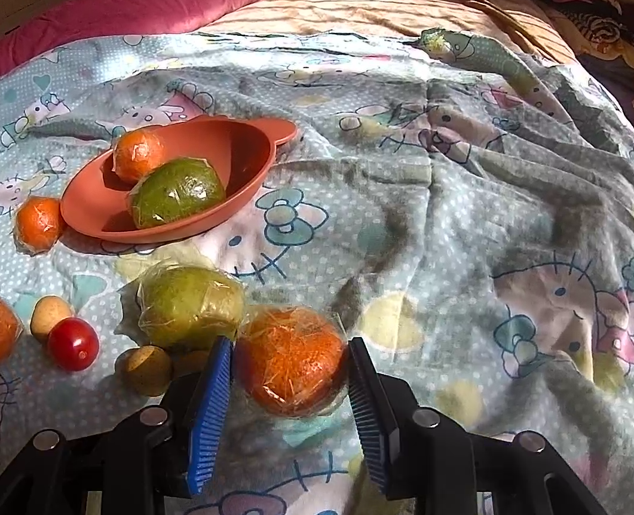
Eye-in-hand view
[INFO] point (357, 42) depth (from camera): 17 inches
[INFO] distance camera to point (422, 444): 3 inches
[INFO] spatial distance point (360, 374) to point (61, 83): 22 inches
